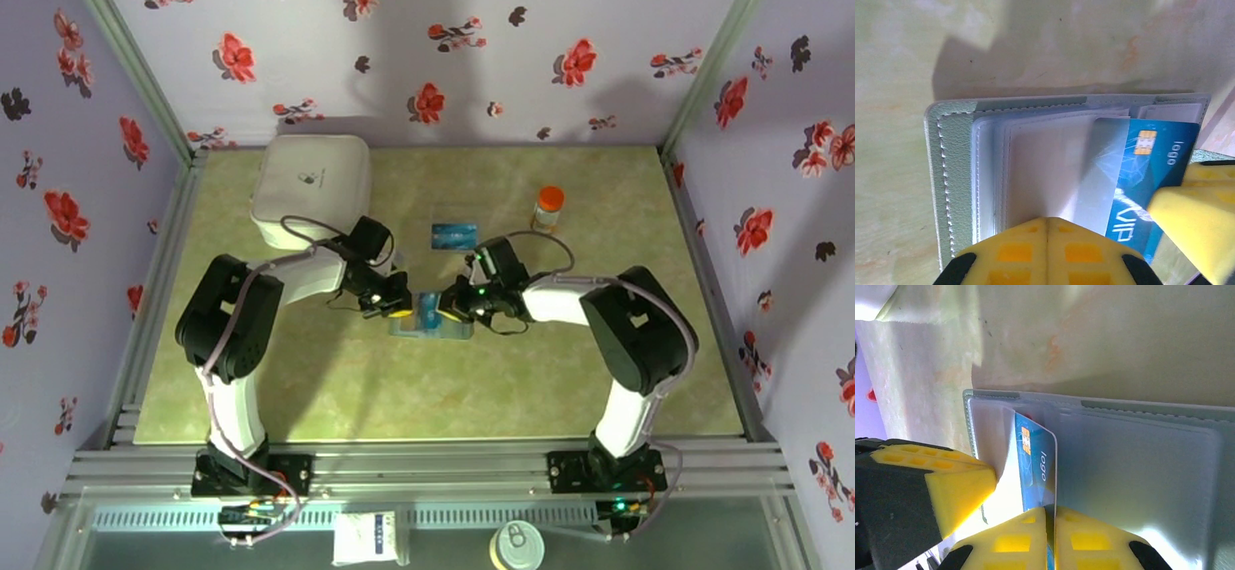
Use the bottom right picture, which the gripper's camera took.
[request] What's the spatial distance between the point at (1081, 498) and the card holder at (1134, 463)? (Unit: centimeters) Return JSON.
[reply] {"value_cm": 3.4}
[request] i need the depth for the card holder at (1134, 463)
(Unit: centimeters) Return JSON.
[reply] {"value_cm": 7.9}
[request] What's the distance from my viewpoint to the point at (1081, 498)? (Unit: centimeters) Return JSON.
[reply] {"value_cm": 10.3}
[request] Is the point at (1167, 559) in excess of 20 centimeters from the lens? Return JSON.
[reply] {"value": false}
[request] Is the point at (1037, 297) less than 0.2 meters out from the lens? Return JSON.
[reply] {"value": true}
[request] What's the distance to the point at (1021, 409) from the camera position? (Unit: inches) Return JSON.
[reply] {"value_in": 4.6}
